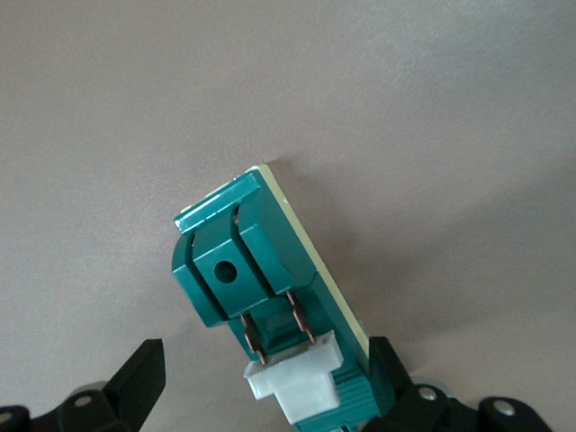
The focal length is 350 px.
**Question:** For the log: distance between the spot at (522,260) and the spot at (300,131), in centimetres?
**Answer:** About 11.4 cm

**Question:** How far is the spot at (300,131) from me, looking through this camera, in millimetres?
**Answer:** About 159 mm

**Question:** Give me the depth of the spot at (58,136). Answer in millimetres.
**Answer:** About 182 mm

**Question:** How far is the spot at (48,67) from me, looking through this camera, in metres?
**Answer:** About 0.175 m

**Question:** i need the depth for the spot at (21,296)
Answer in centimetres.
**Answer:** About 20.9 cm

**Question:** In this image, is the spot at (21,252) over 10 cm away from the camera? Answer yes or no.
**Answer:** Yes

